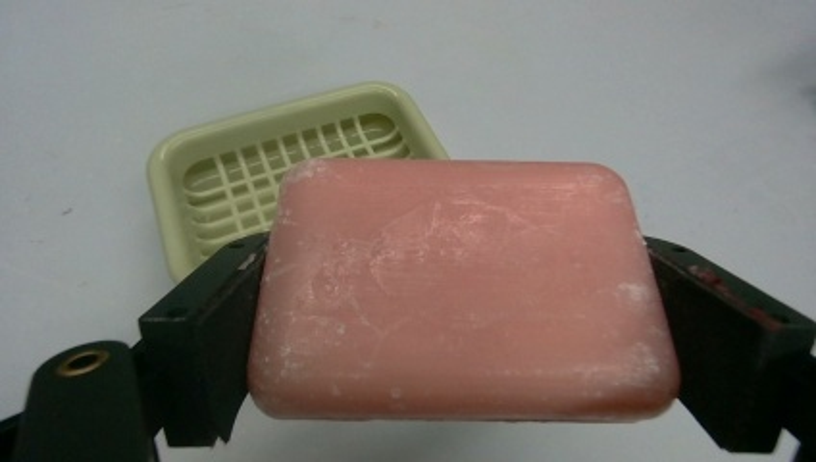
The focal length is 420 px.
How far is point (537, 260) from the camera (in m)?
0.074
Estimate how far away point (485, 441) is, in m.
0.163
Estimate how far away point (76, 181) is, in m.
0.202
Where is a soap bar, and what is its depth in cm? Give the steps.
Location: (460, 305)
Edges: (263, 288), (657, 292)
Apparent size = √((657 − 263)² + (292 − 288)²) = 394 px
Real size ≈ 6.9 cm
Distance = focal length × real size ÷ apparent size = 420 × 6.9 ÷ 394 = 7.4 cm
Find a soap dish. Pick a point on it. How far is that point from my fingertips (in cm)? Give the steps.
Where the fingertips would meet: pixel (443, 259), depth ≈ 11.4 cm
Soap dish: pixel (220, 164), depth ≈ 19.3 cm
Ahead = object depth − fingertip depth = 19.3 − 11.4 = 7.9 cm
Right of the fingertips ≈ -9.7 cm
Down from the fingertips ≈ -3.8 cm
Distance = √(ahead² + right² + down²) = √(7.9² + (-9.7)² + (-3.8)²) = 13.1 cm
